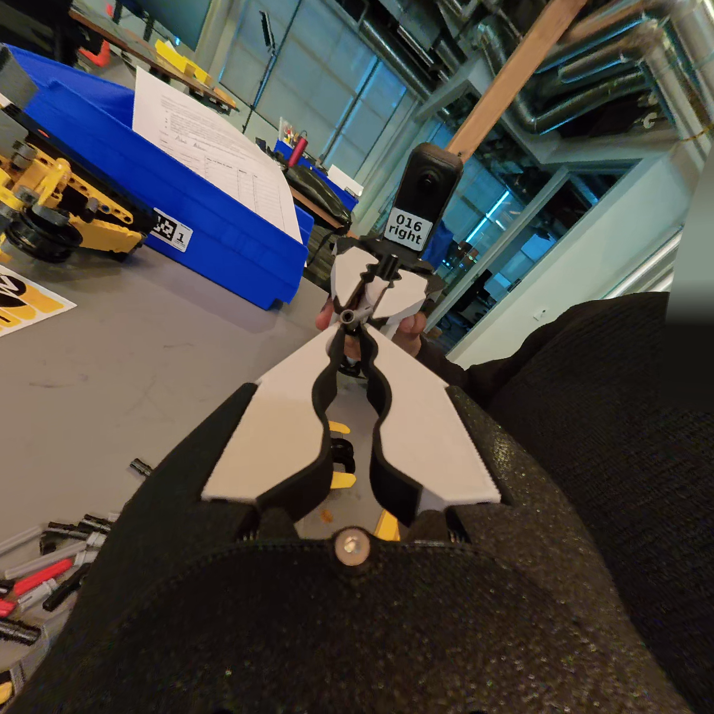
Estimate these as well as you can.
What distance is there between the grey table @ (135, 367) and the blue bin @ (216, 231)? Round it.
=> roughly 18 cm
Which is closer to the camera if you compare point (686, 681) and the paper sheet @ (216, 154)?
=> Closer: point (686, 681)
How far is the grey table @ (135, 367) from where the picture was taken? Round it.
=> The camera is 22 cm from the grey table @ (135, 367).
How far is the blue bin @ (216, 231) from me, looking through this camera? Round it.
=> It's roughly 33 cm from the lens.
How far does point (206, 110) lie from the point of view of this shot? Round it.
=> I'd estimate 47 cm.
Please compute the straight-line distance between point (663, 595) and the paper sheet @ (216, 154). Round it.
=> Close to 64 cm.
